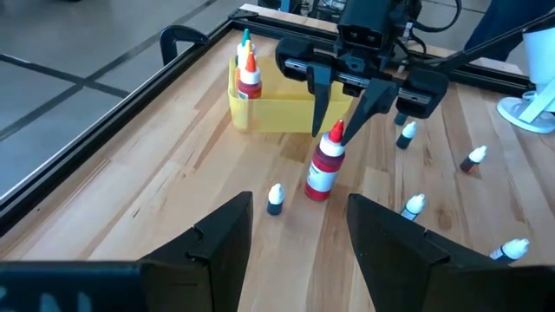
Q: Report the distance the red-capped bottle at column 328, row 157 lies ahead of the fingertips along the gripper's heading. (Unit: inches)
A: 8 in
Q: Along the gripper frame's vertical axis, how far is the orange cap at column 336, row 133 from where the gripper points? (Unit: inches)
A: down: 1 in
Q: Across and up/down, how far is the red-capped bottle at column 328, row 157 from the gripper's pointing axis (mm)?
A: right: 44 mm / down: 50 mm
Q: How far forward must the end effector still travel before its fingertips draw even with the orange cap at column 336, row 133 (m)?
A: 0.20 m
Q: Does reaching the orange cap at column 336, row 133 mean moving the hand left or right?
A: right
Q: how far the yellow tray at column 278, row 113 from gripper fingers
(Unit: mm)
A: 326 mm
